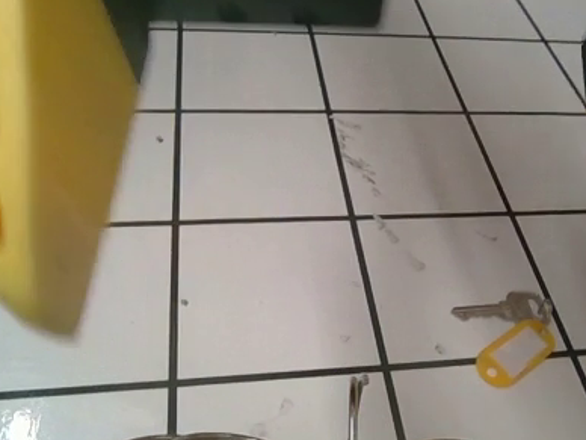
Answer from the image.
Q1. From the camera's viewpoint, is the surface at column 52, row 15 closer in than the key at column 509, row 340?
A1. yep

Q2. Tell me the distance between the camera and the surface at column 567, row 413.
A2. 26.8 cm

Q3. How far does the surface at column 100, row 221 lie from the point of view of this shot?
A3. 8.6 cm

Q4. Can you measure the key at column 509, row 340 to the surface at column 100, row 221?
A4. 25.7 cm

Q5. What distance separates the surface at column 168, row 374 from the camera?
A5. 27.2 cm

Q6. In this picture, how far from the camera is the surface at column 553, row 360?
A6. 28.8 cm

